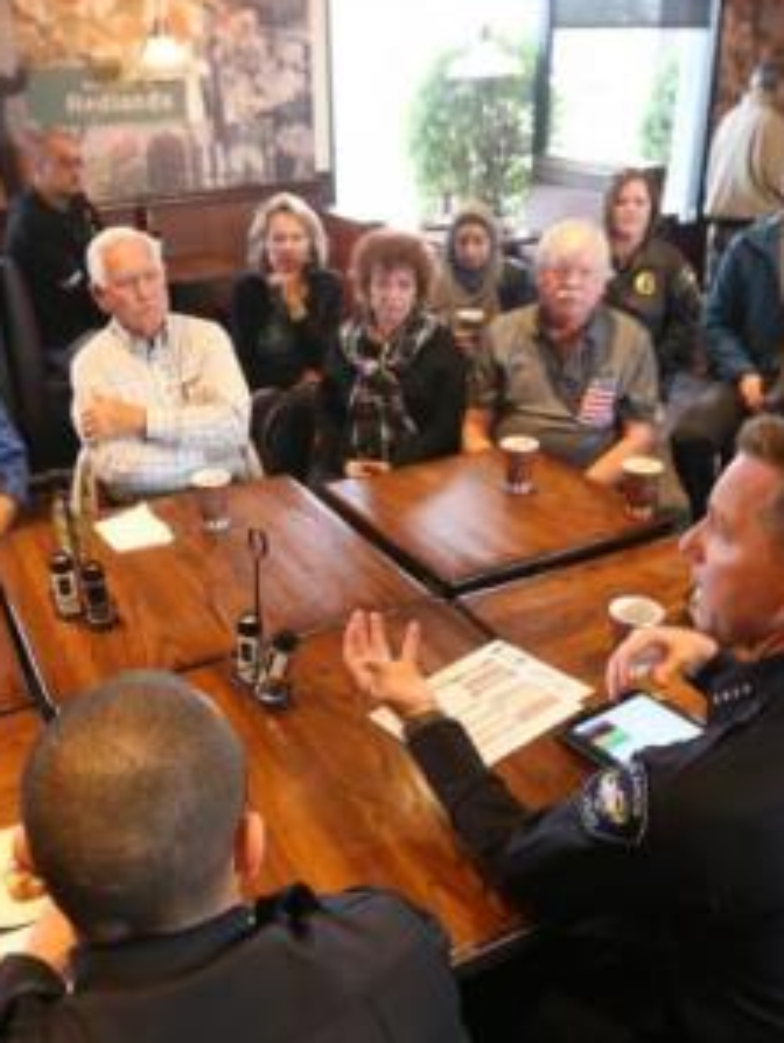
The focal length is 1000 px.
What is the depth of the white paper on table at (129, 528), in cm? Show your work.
Edges: (101, 541), (164, 520)
Physical span ≈ 15.4 cm
Apparent span = √((164 - 101)² + (541 - 520)²) = 66 px
Distance = focal length × physical span / apparent span = 1000 × 15.4 / 66 = 233.3 cm
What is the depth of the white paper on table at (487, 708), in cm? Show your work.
Edges: (369, 715), (591, 690)
Physical span ≈ 37.2 cm
Apparent span = √((591 - 369)² + (715 - 690)²) = 223 px
Distance = focal length × physical span / apparent span = 1000 × 37.2 / 223 = 166.8 cm
